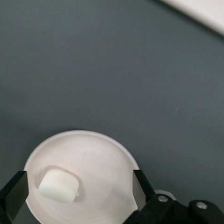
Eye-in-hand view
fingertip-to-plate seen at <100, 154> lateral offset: Right: 0.9 inches.
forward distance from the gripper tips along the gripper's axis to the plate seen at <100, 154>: 5.8 inches.
